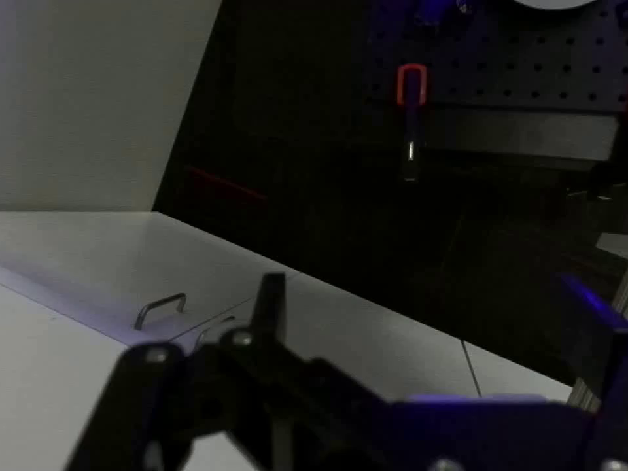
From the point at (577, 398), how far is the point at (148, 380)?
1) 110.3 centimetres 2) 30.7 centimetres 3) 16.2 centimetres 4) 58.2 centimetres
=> 4)
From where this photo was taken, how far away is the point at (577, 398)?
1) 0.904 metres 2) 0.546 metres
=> 2)
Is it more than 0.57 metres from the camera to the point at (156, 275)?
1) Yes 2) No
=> 1)
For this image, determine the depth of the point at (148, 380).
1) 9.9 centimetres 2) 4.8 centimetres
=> 1)
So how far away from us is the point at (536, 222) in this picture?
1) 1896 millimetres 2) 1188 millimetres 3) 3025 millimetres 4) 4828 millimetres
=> 2)
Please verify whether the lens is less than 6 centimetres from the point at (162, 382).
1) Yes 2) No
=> 2)
